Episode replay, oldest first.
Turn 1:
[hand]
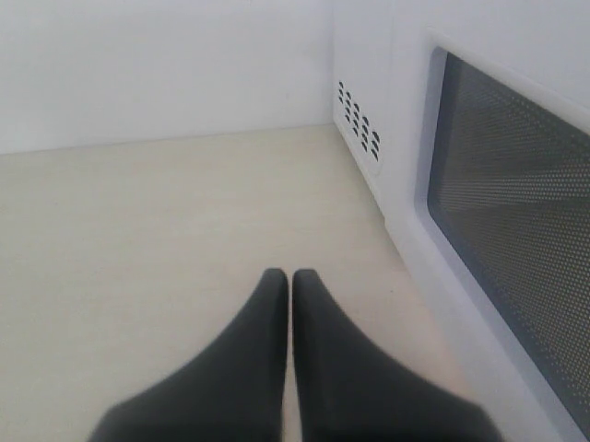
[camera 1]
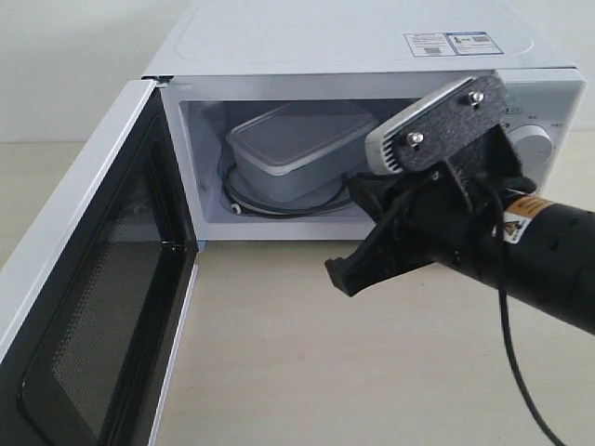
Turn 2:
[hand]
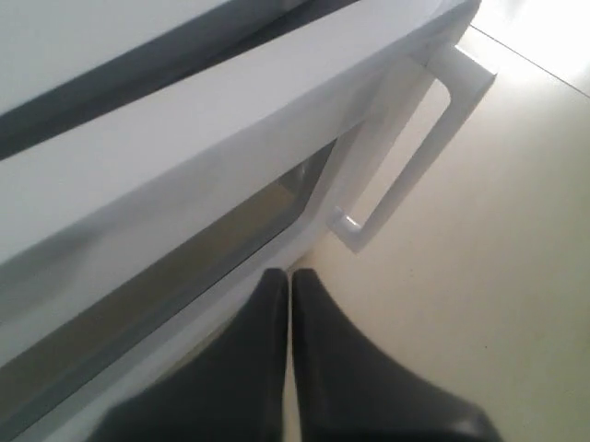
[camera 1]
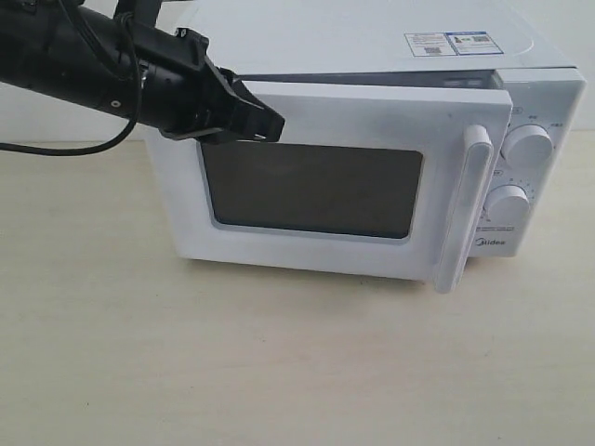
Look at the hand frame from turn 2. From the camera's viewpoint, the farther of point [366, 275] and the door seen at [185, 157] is point [366, 275].
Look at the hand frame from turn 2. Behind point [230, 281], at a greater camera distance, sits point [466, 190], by 25.6 cm.
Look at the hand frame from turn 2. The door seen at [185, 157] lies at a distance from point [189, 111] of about 1.2 cm.
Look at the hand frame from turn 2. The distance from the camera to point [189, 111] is 11.0 cm.
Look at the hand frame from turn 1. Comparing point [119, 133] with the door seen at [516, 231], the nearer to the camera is the door seen at [516, 231].
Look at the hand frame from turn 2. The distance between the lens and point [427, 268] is 44.0 cm.
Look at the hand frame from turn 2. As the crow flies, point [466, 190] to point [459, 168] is 3.0 cm.
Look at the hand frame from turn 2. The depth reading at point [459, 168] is 52.4 cm.
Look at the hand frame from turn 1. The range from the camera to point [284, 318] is 8.9 cm.
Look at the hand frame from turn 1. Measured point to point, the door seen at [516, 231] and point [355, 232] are 22.7 cm apart.
